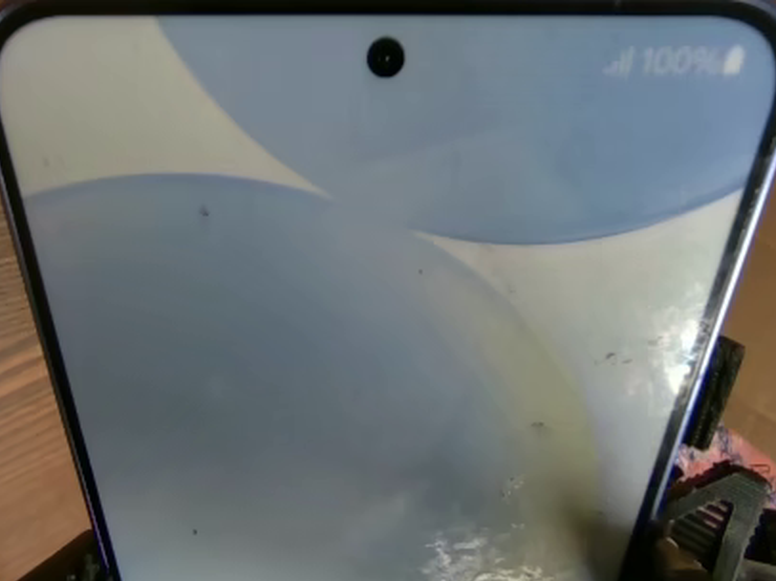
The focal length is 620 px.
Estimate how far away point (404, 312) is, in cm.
6.9
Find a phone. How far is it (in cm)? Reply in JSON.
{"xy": [387, 213], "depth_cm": 6.3}
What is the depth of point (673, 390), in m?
0.07
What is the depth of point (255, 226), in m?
0.07
